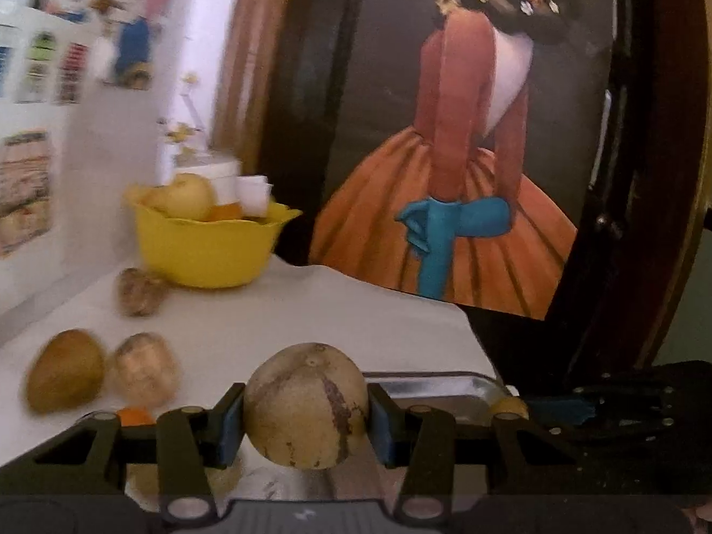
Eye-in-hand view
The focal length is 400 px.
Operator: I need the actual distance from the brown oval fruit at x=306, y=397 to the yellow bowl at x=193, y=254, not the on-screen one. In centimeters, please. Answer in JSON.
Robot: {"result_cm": 32.9}
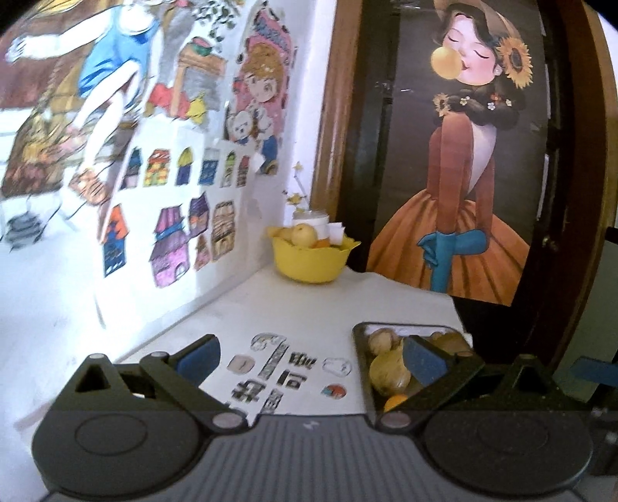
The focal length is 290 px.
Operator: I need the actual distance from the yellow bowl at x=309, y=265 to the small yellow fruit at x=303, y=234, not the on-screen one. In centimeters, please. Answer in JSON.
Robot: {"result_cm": 7.5}
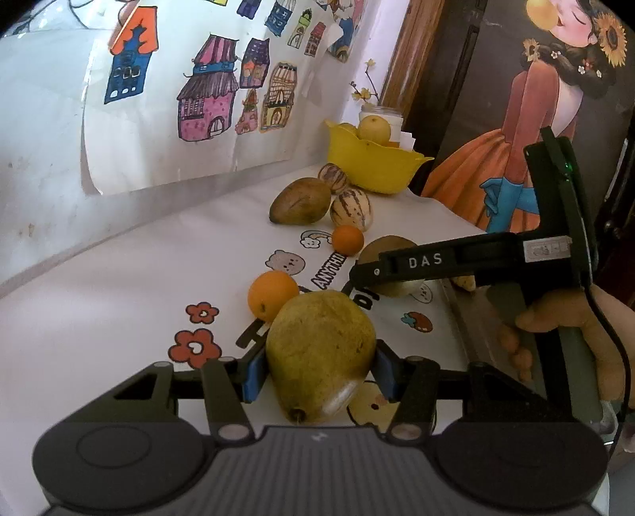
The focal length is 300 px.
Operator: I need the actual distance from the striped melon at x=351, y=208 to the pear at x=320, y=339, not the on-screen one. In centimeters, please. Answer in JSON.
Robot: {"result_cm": 22.6}
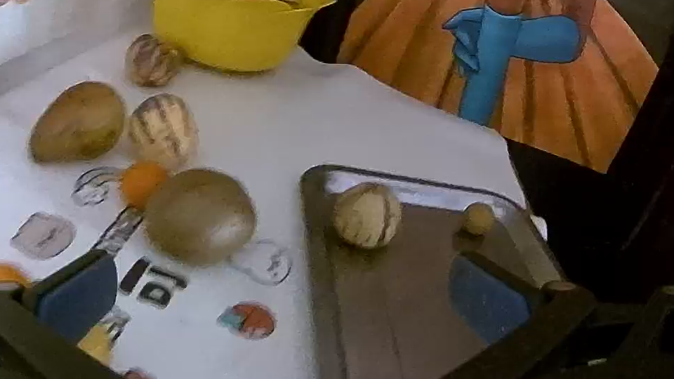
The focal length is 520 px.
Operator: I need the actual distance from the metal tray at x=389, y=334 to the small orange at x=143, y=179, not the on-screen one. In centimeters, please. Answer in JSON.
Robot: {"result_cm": 17.8}
